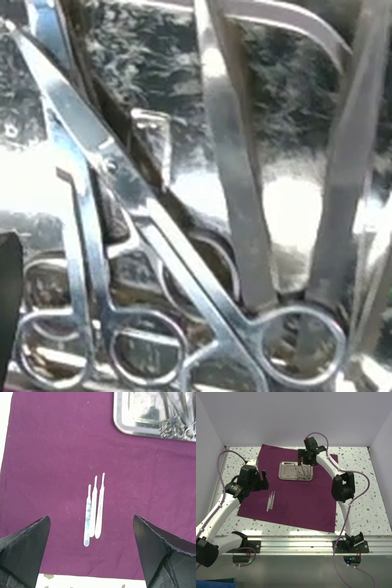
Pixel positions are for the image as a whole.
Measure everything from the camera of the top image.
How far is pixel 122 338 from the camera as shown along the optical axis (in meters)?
0.238

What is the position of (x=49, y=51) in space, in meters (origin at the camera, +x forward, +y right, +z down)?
(0.214, -0.041, -0.041)

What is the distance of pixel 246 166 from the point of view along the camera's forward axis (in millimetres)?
212

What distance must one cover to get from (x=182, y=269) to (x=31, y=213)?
0.162ft

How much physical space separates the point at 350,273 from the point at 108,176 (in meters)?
0.075

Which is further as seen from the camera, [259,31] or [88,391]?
[88,391]

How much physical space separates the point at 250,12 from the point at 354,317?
0.300ft

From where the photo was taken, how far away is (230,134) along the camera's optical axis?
21.1 cm

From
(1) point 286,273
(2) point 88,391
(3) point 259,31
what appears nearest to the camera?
(3) point 259,31

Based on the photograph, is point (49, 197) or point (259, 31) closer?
point (259, 31)

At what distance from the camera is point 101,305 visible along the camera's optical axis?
0.236 m

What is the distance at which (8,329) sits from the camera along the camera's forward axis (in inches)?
5.58

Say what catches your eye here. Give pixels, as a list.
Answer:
- scissor-like ring-handled instruments [161,288]

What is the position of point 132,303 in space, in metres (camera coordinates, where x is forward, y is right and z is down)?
(0.235, -0.019, 0.033)

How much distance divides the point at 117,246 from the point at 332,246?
0.064 m

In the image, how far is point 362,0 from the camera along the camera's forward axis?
0.632 feet

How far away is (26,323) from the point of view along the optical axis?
24.2 centimetres

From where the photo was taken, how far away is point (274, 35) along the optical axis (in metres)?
0.201
